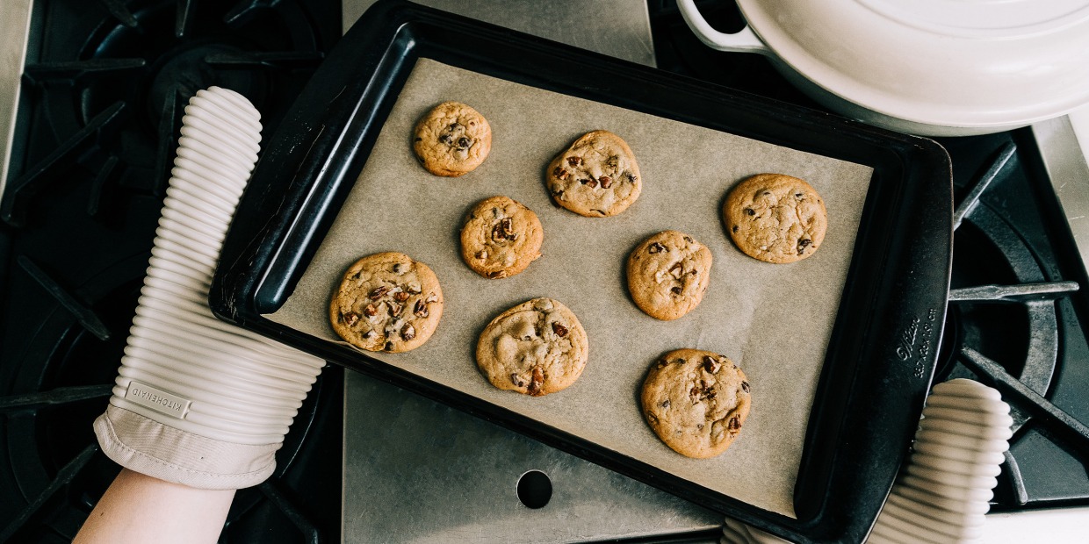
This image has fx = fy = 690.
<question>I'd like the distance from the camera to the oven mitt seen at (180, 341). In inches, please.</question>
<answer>19.6 in</answer>
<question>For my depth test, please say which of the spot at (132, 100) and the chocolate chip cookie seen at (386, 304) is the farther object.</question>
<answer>The spot at (132, 100)</answer>
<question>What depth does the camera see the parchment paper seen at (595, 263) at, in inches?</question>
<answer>20.4 in</answer>
